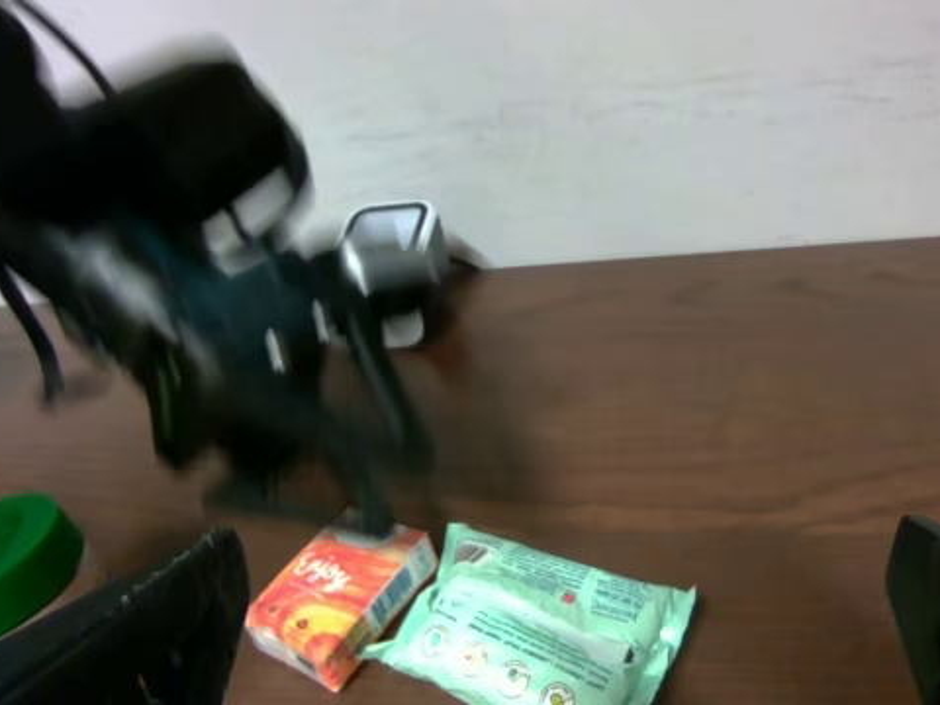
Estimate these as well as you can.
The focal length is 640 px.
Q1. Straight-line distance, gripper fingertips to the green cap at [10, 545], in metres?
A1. 0.275 metres

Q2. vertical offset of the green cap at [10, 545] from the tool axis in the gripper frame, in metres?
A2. 0.105 metres down

